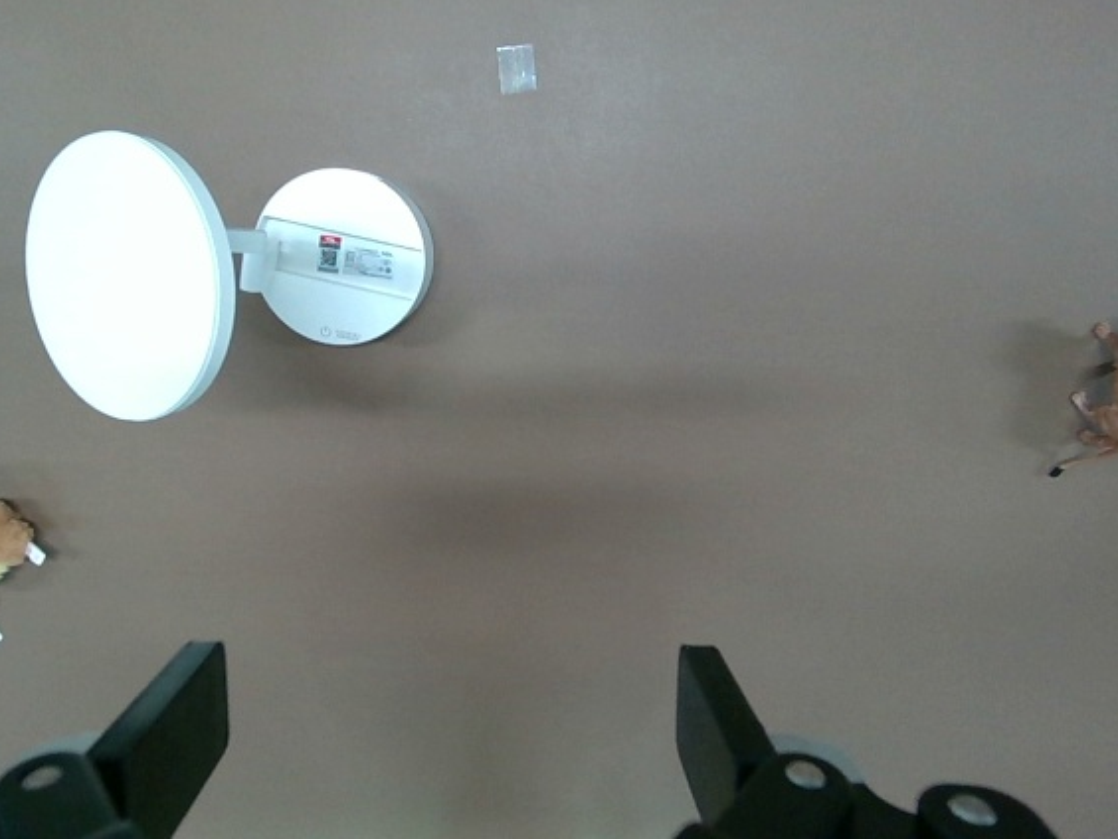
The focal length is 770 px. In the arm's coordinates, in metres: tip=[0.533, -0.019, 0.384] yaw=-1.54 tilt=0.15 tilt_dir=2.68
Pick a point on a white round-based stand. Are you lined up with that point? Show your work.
White round-based stand: at (129, 244)
Going straight down, the gripper lands at: (527, 339)
Error right in the image ≈ -0.149 m
Error up in the image ≈ 0.084 m
Image right, in the arm's axes = (cos(yaw), sin(yaw)) = (cos(-1.54), sin(-1.54)) = (0.031, -1.000)
Image up, in the arm's axes = (-sin(yaw), cos(yaw)) = (1.000, 0.031)
Move = error right * image right + error up * image up = -0.149 * (0.031, -1.000) + 0.084 * (1.000, 0.031) = (0.079, 0.152) m
New position = tip + move = (0.533, -0.019) + (0.079, 0.152) = (0.612, 0.133) m
Length of the move = sqrt(0.079^2 + 0.152^2) = 0.171 m
Lined up (within 0.02 m)? 0.171 >= 0.02, so no
